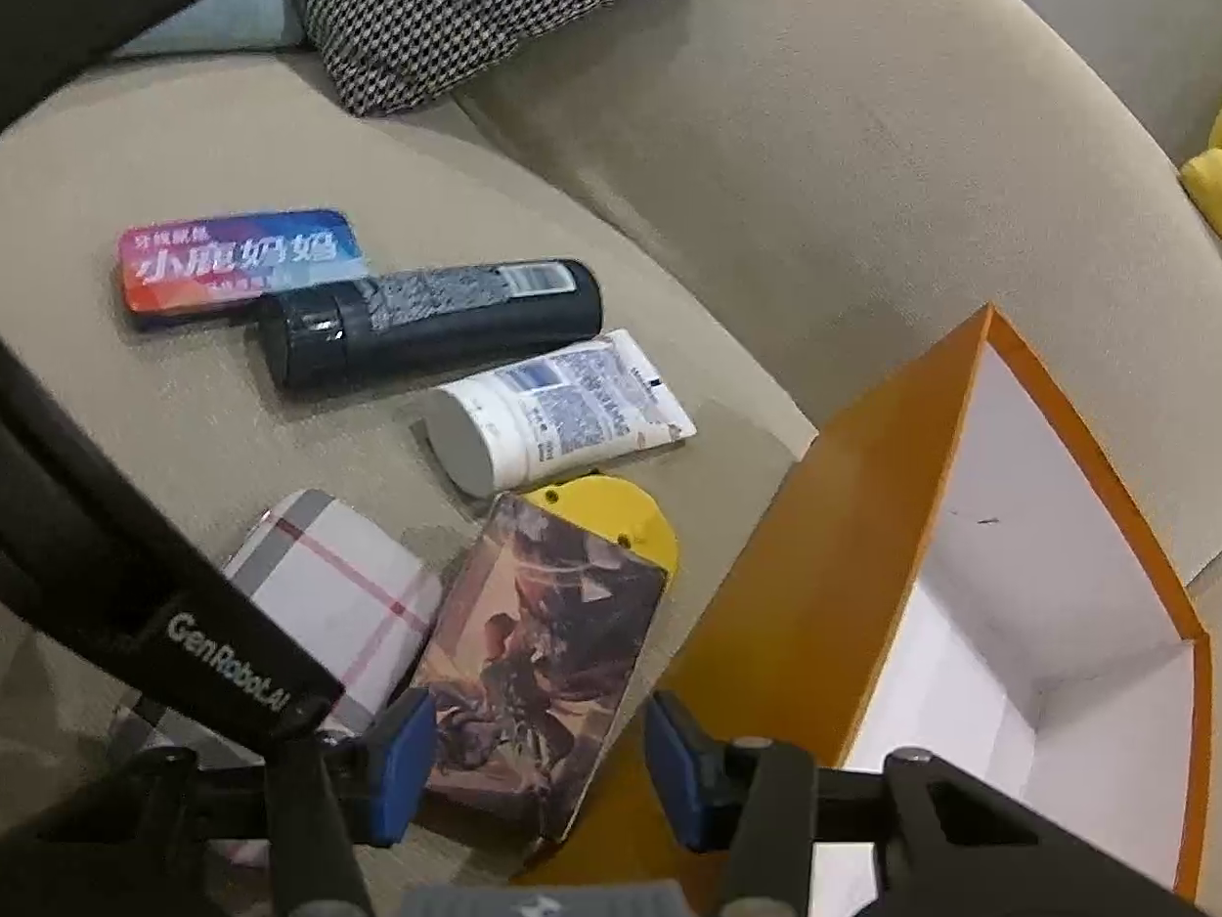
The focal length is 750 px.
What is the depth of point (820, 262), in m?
0.378
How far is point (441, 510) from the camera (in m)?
0.259
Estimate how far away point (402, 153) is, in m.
0.349
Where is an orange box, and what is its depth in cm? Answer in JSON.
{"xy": [1035, 620], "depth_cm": 32.8}
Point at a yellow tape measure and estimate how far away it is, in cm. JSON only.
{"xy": [606, 510], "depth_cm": 26.0}
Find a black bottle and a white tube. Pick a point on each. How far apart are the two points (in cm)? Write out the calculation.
Black bottle: pixel (430, 321), depth: about 25.8 cm
White tube: pixel (557, 423), depth: about 26.4 cm
Difference across the image: about 5.9 cm
Depth difference = 26.4 - 25.8 = 0.6 cm
Distance = sqrt(difference across the image^2 + depth difference^2) = sqrt(5.9^2 + 0.6^2) = 5.9 cm
